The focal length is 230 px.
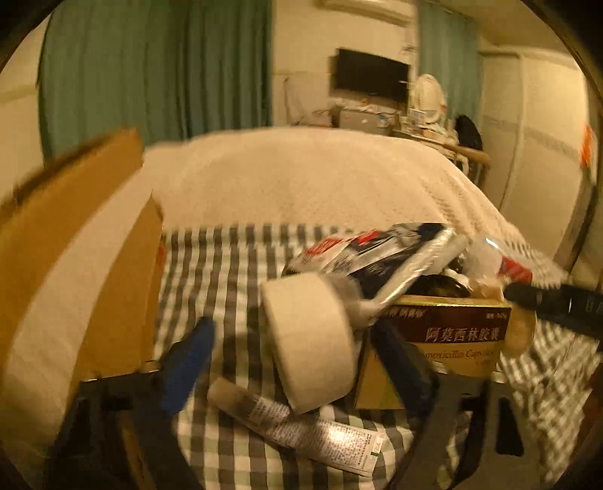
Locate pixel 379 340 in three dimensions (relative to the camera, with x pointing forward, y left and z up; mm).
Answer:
(95, -39, -37)

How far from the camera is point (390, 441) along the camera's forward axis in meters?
0.095

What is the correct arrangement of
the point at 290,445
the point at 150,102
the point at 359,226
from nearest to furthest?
the point at 290,445 → the point at 359,226 → the point at 150,102

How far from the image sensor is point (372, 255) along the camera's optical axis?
5.71 inches

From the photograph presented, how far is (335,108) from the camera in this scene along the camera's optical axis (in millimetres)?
1660

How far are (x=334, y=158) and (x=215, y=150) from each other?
0.653 feet

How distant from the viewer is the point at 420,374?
0.216 ft

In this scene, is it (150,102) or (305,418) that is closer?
(305,418)

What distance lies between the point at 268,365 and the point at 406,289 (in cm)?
9.7

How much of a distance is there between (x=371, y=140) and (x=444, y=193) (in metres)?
0.180

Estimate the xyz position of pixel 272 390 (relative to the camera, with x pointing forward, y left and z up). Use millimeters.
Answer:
(126, 13, -80)

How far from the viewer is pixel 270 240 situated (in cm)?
23.4

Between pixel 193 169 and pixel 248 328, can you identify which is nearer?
pixel 248 328

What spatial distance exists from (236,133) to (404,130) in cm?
185.8

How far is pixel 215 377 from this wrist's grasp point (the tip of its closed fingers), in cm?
6.6

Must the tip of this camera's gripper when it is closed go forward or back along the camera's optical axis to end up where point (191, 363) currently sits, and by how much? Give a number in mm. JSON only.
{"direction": "back", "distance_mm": 54}

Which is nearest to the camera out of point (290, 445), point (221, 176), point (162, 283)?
point (290, 445)

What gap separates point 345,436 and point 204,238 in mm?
224

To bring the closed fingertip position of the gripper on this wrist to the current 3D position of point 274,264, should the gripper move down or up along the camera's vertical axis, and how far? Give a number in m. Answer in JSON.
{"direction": "up", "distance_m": 0.029}

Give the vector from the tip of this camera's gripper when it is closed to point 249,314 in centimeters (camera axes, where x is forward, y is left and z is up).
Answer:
(3.9, 3.3, -0.8)

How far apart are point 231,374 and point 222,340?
29 mm

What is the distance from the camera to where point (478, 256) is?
19.9cm

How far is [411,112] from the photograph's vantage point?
64.68 inches

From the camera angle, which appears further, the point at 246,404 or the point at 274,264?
the point at 274,264

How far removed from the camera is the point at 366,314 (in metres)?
0.109

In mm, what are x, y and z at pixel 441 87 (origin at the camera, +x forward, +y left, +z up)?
(1476, -1484, 1704)

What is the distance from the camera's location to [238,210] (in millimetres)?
261
